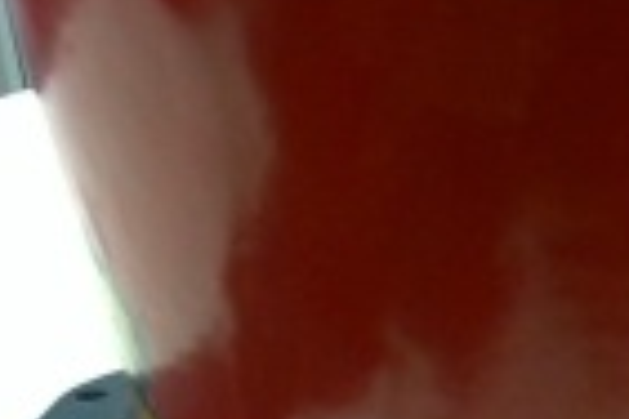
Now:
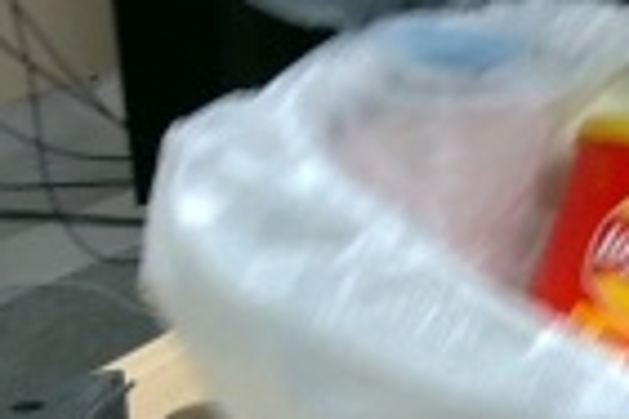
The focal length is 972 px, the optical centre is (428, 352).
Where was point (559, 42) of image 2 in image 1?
out of view
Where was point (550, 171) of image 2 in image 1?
out of view
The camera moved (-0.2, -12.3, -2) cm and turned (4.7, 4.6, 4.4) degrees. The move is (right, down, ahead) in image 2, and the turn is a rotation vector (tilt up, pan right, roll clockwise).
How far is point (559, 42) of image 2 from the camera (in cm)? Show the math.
Same point in image 1: out of view, so can't triangulate
Estimated depth ≈ 31.2 cm
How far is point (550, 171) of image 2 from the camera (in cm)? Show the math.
Same point in image 1: out of view, so can't triangulate
Estimated depth ≈ 32.3 cm
